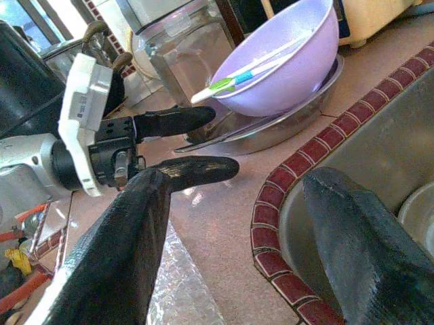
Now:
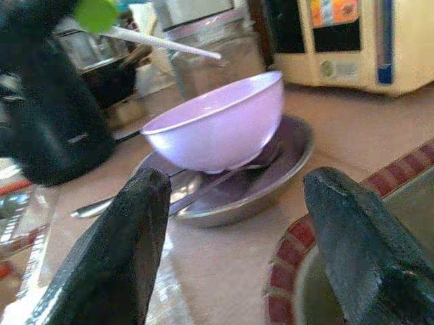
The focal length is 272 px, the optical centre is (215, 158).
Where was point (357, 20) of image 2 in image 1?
out of view
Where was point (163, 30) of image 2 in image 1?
[135, 34]
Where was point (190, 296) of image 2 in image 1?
[190, 248]
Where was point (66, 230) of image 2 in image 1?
[82, 227]
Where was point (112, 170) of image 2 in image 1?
hidden
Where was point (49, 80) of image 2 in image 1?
[42, 99]
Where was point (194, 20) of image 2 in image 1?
[161, 17]
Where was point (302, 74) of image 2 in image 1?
hidden
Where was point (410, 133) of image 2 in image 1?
[371, 75]
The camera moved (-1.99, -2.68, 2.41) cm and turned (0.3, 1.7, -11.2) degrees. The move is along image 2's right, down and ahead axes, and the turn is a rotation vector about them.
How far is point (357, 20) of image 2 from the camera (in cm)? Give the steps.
In image 1: out of view, so can't triangulate
Depth: about 27.8 cm
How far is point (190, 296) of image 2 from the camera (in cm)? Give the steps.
In image 1: (190, 248)
Lens distortion: small
Corrected for the turn = (190, 248) rotated by (-0.3, -1.7, 11.2) degrees = (165, 243)
Shift in y = 243 - 296 = -53 px
Pixels from centre = 243 - 158 = 85 px
Depth = (focal length * move down - pixels from centre * move ahead) / shift = (272 * (-2.68) - 85 * 2.41) / (-53) = (-728.96 - 204.85) / (-53) = -933.81 / (-53) = 17.6 cm
